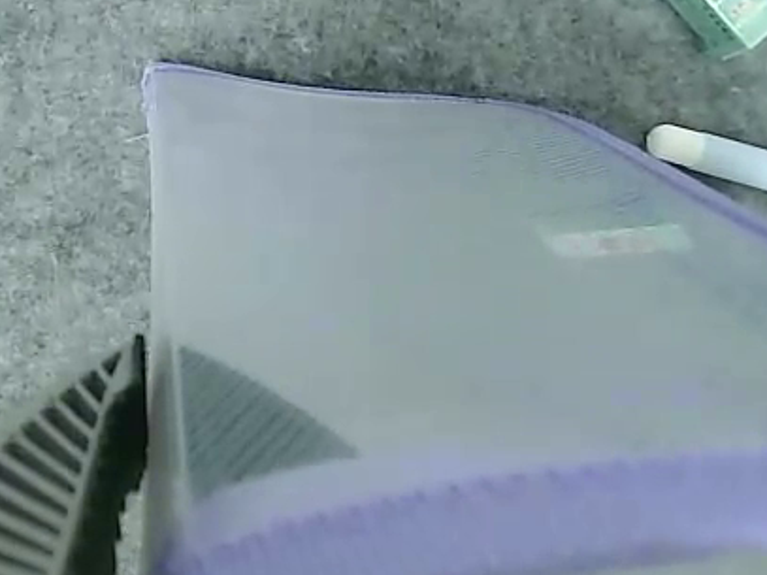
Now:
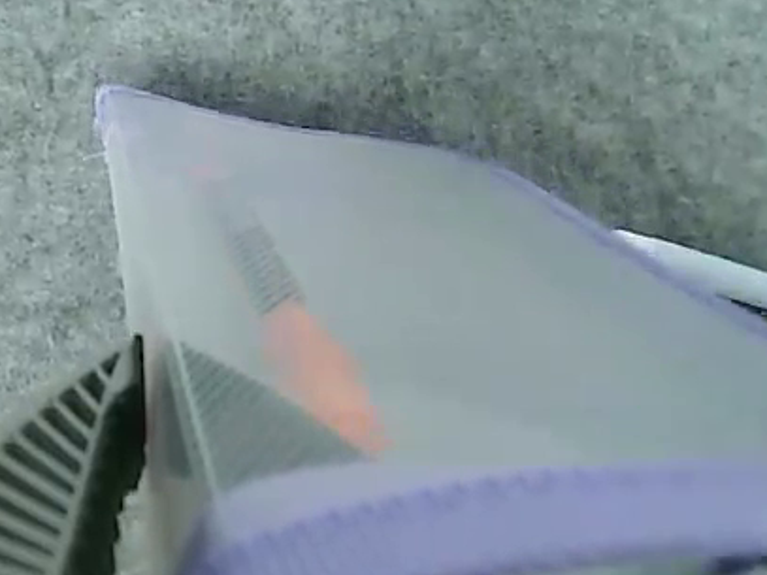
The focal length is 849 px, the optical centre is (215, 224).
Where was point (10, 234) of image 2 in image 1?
[7, 147]
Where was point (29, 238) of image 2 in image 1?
[27, 151]
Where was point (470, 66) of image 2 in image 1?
out of view
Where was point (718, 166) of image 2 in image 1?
out of view
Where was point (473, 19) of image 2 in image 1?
out of view
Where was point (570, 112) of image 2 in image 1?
out of view
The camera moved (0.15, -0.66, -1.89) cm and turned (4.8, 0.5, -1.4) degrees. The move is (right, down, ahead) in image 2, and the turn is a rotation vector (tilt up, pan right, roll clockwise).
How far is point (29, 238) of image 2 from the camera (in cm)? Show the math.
In image 1: (27, 151)
Lens distortion: small
Without the rotation = (27, 151) rotated by (-4.8, -0.5, 1.4) degrees = (21, 218)
Disparity in y = 218 − 238 = -20 px
Pixels from centre = 218 − 224 = -6 px
Depth = (focal length × move down − pixels from centre × move ahead) ÷ disparity = (849 × (-0.66) − (-6) × (-1.89)) ÷ (-20) = (-560.34 − 11.34) ÷ (-20) = -571.68 ÷ (-20) = 28.6 cm
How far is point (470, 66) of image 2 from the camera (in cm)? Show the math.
In image 1: out of view, so can't triangulate
Depth by eye ≈ 30.3 cm
